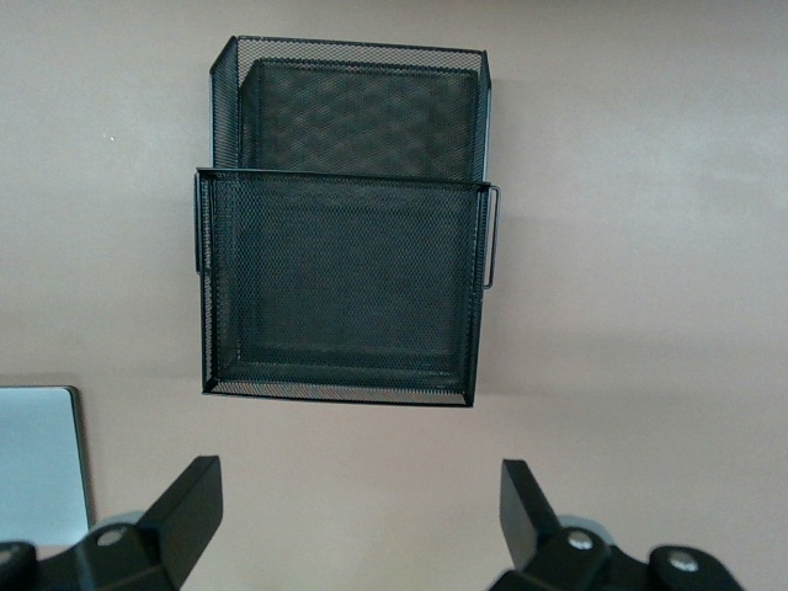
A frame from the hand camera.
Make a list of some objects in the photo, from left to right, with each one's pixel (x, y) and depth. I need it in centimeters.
silver tablet: [44, 500]; 60.1 cm
black mesh metal basket: [278, 104]; 53.0 cm
black mesh metal basket: [315, 286]; 55.5 cm

